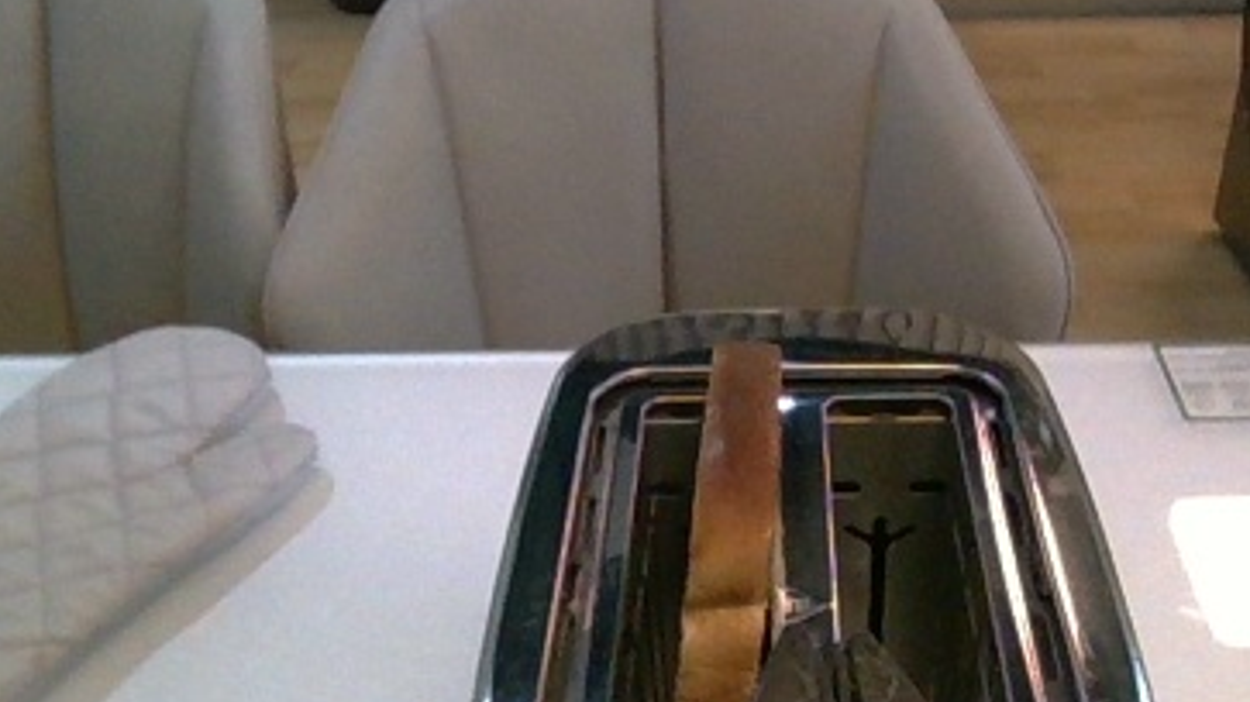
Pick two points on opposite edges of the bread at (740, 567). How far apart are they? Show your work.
Physical size ≈ 2.1 cm
Opposite edges: (689, 562), (781, 571)
Apparent size = √((781 - 689)² + (571 - 562)²) = 92 px
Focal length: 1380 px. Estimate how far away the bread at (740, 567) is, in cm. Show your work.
Depth = focal length · physical size / apparent size = 1380 · 2.1 / 92 = 31.5 cm
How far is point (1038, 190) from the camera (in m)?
0.853
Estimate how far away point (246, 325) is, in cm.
87.8
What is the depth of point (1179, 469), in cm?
67.9
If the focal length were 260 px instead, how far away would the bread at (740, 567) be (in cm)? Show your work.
Depth = focal length · physical size / apparent size = 260 · 2.1 / 92 = 5.9 cm
